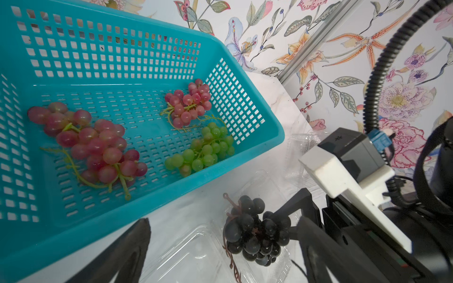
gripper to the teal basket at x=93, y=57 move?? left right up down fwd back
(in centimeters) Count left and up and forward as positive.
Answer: (+19.4, +8.2, +19.8)
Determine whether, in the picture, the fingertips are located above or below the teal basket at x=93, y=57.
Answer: below
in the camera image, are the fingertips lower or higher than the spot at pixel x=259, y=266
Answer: higher
